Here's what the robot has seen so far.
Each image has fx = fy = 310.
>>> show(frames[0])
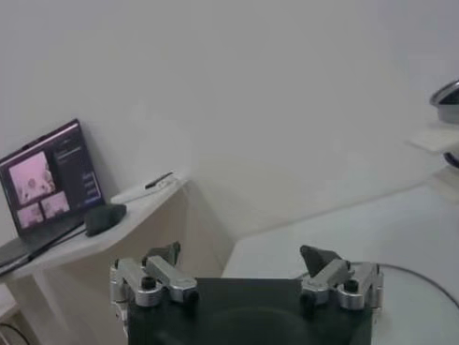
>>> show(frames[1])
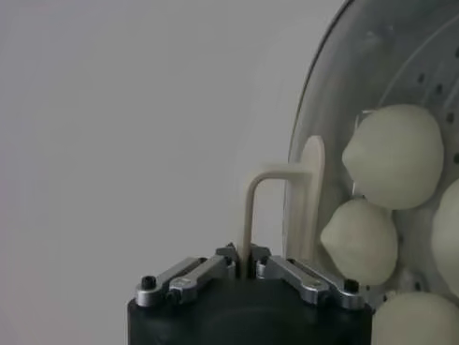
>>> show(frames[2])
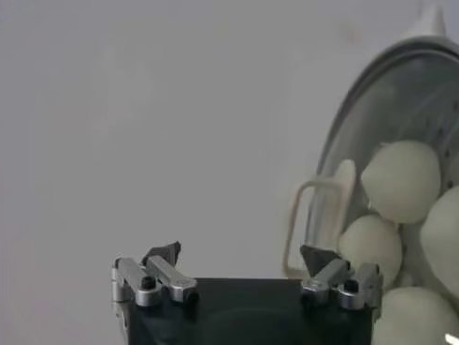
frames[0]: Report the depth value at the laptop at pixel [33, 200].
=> About 91.9 centimeters from the camera.
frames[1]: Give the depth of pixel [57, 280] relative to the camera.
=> I'd estimate 49.5 centimeters.
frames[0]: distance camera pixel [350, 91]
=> Roughly 64.2 centimeters.
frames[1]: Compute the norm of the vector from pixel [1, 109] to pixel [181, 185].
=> 29.7 centimeters or so.
